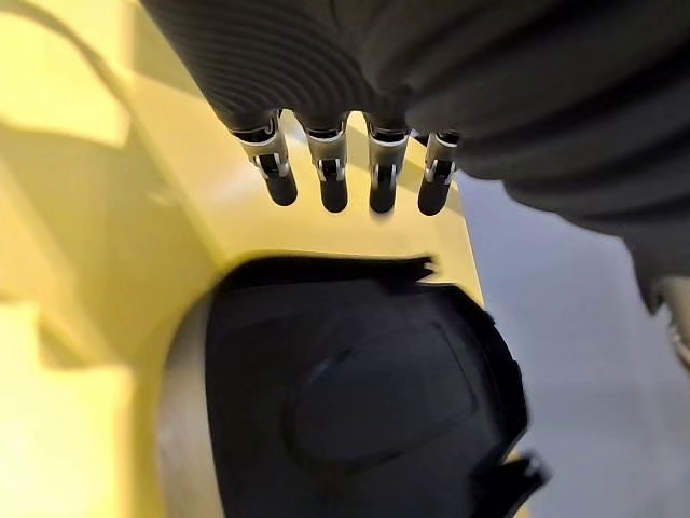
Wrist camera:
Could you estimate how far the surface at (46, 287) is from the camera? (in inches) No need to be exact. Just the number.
5

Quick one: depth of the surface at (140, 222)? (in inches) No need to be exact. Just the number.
7

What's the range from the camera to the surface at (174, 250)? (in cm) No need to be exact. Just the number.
18

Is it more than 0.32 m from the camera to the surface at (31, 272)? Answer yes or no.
No.

